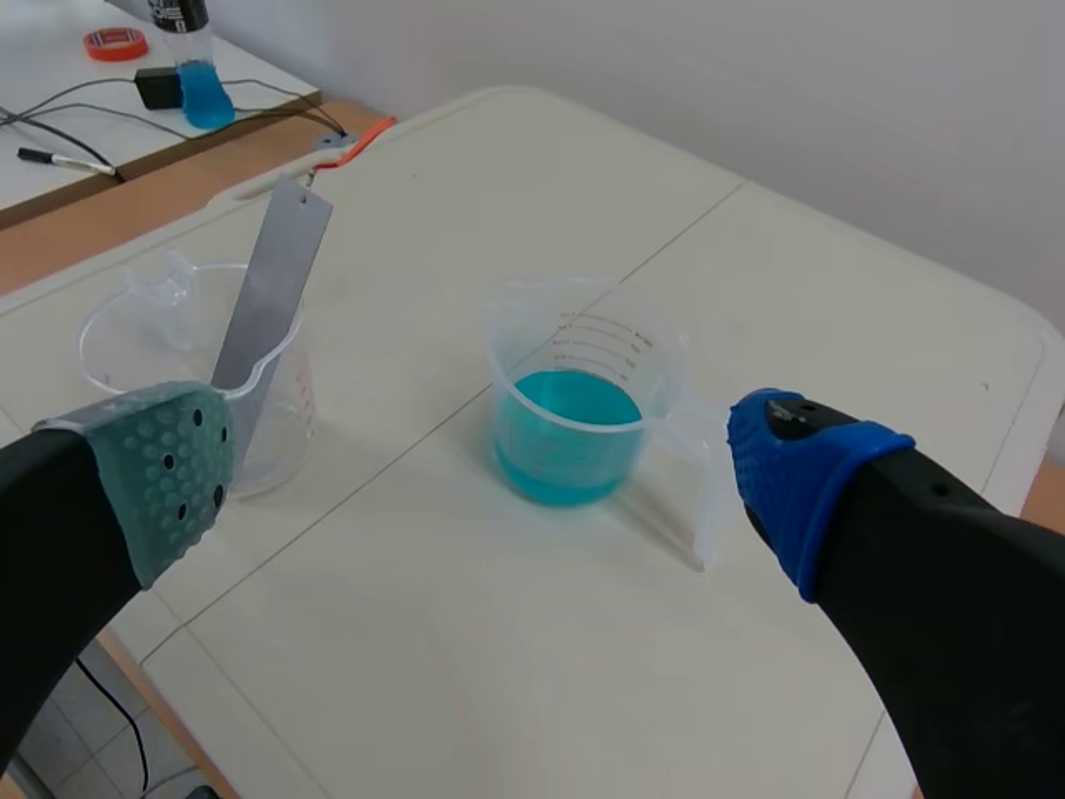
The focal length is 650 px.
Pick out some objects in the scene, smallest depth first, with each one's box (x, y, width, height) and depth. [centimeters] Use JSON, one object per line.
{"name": "clear plastic measuring cup", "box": [78, 251, 238, 245], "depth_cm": 31.9}
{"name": "clear plastic measuring cup", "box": [486, 278, 248, 285], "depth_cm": 35.1}
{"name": "plastic bottle", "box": [148, 0, 87, 130], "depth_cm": 93.0}
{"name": "black power adapter", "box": [135, 67, 48, 43], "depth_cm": 93.9}

